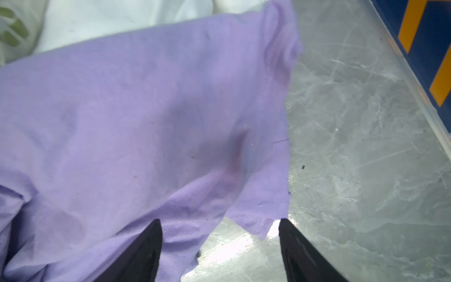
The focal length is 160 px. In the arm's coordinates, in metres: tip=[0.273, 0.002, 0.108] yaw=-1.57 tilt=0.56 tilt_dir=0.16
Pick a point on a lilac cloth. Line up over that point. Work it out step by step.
Lilac cloth: pixel (143, 124)
Where the gripper would land: (224, 198)
Error right in the image ≈ -0.054 m
Error up in the image ≈ 0.059 m
Image right, in the arm's axes = (cos(yaw), sin(yaw)) = (cos(-1.57), sin(-1.57)) = (0.001, -1.000)
Image up, in the arm's axes = (-sin(yaw), cos(yaw)) = (1.000, 0.001)
Move = error right × image right + error up × image up = -0.054 × (0.001, -1.000) + 0.059 × (1.000, 0.001) = (0.059, 0.054) m
Target = tip + move = (0.273, 0.002) + (0.059, 0.054) = (0.332, 0.056) m
Length of the move = √(0.059² + 0.054²) = 0.080 m
Already lined up (within 0.02 m)? 0.080 ≥ 0.02, so no
